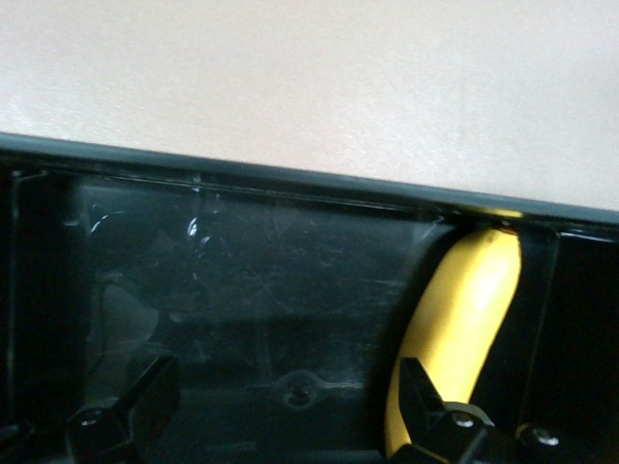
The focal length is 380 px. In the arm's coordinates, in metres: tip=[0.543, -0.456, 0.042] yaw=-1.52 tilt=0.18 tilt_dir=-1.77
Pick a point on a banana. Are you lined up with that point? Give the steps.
Banana: pixel (467, 304)
Going straight down, the gripper lands at: (279, 337)
Offset right in the picture ≈ 0.092 m
Offset up in the picture ≈ 0.022 m
Picture right, in the arm's axes = (cos(yaw), sin(yaw)) = (cos(-1.52), sin(-1.52)) = (0.051, -0.999)
Picture up, in the arm's axes = (-sin(yaw), cos(yaw)) = (0.999, 0.051)
Move = offset right × picture right + offset up × picture up = 0.092 × (0.051, -0.999) + 0.022 × (0.999, 0.051) = (0.027, -0.091) m
Goal = tip + move = (0.543, -0.456) + (0.027, -0.091) = (0.570, -0.547) m
Distance to move = √(0.027² + (-0.091)²) = 0.095 m
Lined up (within 0.02 m)? 0.095 ≥ 0.02, so no
